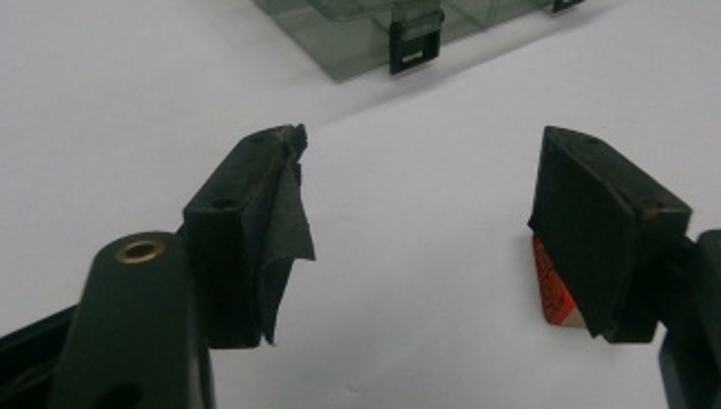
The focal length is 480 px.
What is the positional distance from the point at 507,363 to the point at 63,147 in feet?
0.579

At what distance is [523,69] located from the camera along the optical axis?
0.235 meters

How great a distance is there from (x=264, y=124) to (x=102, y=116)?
64 millimetres

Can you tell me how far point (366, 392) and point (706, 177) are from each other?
17.2cm

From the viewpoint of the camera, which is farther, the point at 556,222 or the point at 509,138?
the point at 509,138

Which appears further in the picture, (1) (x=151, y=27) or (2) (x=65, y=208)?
(1) (x=151, y=27)

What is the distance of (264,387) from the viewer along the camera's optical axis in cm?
13.6

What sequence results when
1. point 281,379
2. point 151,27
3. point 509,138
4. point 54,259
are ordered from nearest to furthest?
point 281,379, point 54,259, point 509,138, point 151,27

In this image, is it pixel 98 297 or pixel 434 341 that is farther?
pixel 434 341

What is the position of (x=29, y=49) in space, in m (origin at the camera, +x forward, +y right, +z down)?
(0.224, -0.147, -0.070)

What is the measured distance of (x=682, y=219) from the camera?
0.072 m

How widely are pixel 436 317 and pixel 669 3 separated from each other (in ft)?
0.918

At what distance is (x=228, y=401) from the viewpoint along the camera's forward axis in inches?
5.25

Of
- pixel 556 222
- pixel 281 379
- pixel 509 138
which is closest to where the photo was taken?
pixel 556 222

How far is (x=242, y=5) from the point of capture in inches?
10.11

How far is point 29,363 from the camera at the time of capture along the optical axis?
0.070 metres

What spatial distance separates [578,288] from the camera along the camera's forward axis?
3.61 inches

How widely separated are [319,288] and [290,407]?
3.7 centimetres

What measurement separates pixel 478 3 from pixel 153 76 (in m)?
0.157

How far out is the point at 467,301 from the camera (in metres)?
0.155

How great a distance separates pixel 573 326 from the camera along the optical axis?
15.0 centimetres

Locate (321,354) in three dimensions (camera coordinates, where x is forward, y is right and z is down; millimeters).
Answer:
(143, -11, 44)

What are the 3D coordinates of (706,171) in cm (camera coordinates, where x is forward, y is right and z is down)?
(19.8, 15.2, -1.4)
